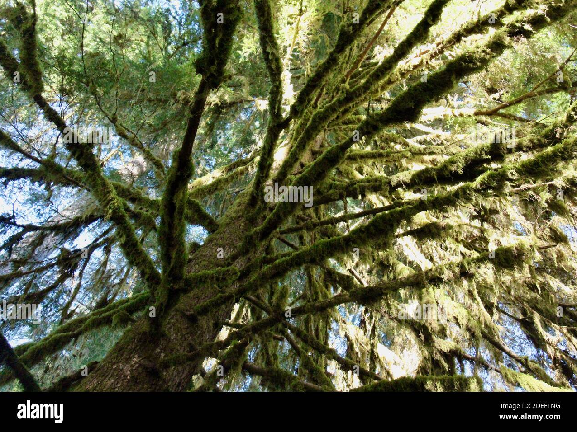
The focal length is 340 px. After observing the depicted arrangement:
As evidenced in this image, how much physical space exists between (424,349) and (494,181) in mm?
2412

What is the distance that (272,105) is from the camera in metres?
2.63

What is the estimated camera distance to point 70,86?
3690 millimetres

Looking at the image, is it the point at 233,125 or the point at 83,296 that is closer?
the point at 83,296

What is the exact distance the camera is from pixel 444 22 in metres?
4.82

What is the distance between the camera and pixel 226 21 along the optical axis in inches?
75.0

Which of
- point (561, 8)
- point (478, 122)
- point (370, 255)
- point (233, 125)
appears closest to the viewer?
point (561, 8)

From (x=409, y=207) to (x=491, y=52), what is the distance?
120 centimetres

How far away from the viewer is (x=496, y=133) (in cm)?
285

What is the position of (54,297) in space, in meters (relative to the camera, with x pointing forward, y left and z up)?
(4.43, 3.05, -1.06)

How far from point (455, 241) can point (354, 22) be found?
2.87 meters

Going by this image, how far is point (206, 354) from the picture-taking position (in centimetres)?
258

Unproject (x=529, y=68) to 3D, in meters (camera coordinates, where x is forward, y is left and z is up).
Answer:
(4.80, -3.41, 2.09)

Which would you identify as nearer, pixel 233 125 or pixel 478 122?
pixel 478 122

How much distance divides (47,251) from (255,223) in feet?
8.74

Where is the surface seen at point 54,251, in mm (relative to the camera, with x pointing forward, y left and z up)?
(4553, 3124, -476)

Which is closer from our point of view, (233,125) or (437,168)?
(437,168)

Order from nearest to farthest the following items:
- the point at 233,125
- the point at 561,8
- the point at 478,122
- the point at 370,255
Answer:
1. the point at 561,8
2. the point at 370,255
3. the point at 478,122
4. the point at 233,125

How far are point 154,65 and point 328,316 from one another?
4037mm

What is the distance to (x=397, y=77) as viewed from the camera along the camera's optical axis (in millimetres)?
3665

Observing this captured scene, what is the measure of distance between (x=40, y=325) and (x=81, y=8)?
4.32m

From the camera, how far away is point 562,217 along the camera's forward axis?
3.60 meters

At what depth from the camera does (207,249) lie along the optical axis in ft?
11.9
